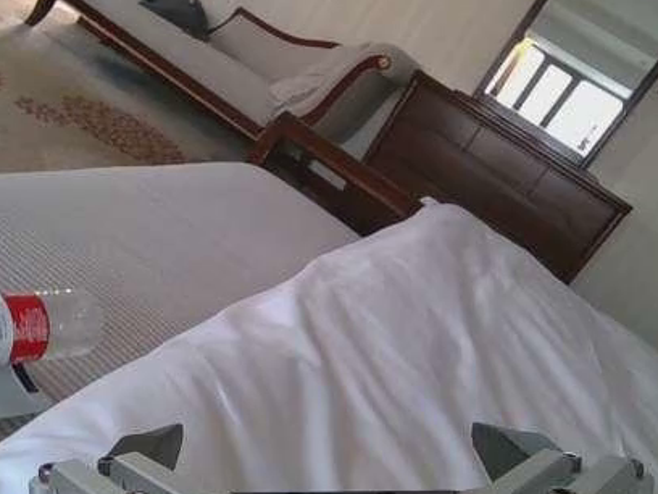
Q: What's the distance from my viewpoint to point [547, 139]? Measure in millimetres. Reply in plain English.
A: The distance between the lens and point [547, 139] is 3363 millimetres.
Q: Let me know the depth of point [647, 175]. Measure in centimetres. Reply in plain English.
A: The depth of point [647, 175] is 327.8 centimetres.
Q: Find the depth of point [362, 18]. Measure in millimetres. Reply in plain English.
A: The range from the camera to point [362, 18] is 3574 millimetres.
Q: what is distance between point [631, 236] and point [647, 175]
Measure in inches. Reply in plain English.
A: From point [631, 236] to point [647, 175] it is 12.3 inches.
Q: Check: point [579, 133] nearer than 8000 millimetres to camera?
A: yep
